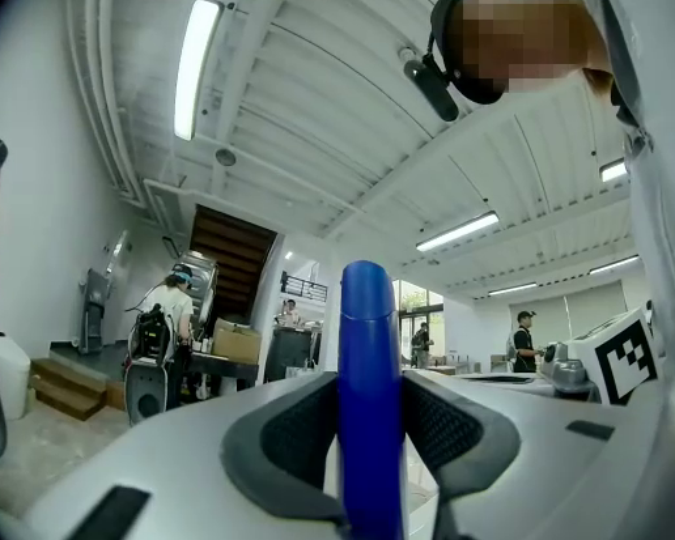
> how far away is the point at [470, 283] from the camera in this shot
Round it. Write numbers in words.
Four hundred fifteen centimetres
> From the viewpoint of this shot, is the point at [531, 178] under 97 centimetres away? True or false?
False
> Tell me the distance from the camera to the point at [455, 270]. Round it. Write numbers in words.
Three hundred eighty-two centimetres
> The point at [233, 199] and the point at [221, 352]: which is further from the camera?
The point at [233, 199]
